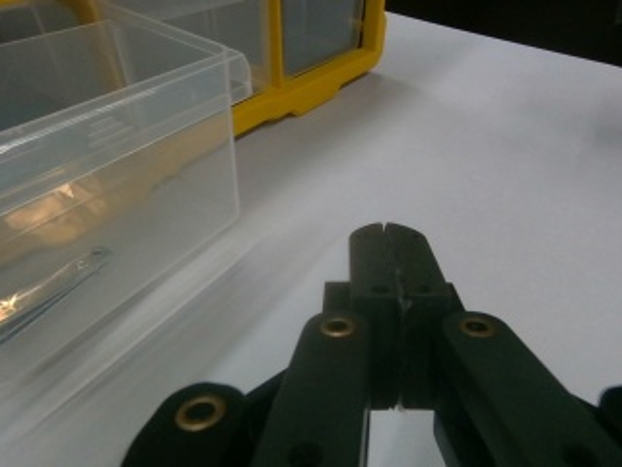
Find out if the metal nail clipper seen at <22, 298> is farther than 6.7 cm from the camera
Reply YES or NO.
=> YES.
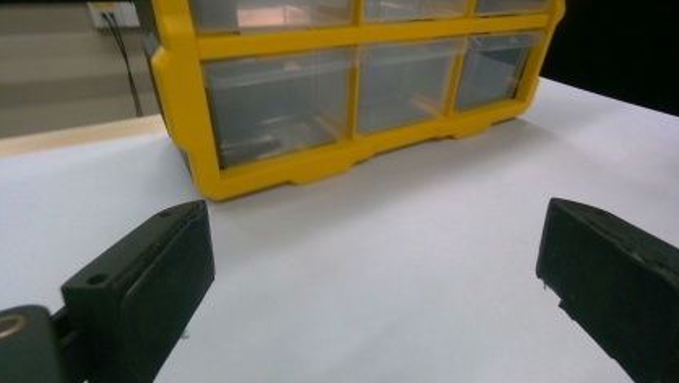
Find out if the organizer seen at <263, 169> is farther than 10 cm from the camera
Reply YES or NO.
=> YES.
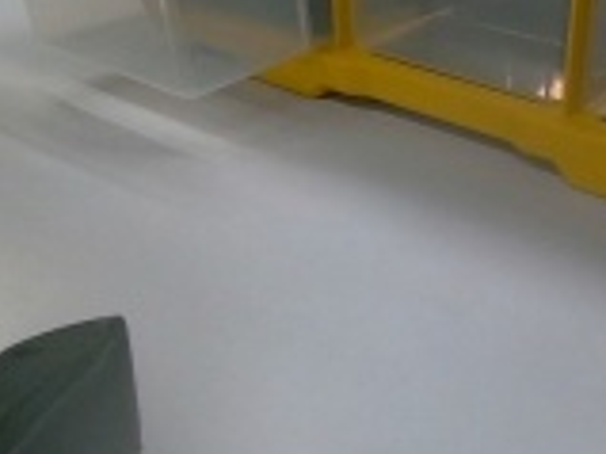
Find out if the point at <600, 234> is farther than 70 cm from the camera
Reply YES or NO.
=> NO.
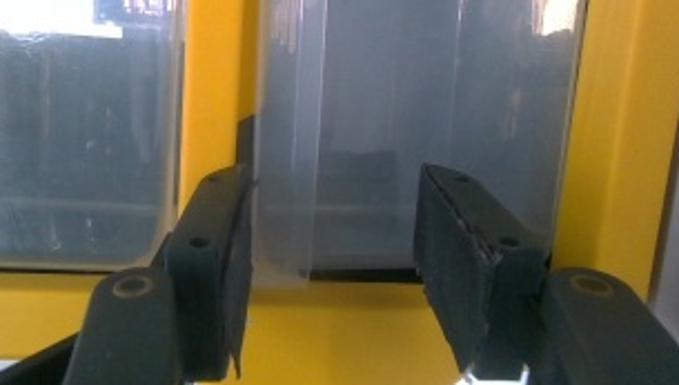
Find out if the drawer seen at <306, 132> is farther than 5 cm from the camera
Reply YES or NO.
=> YES.
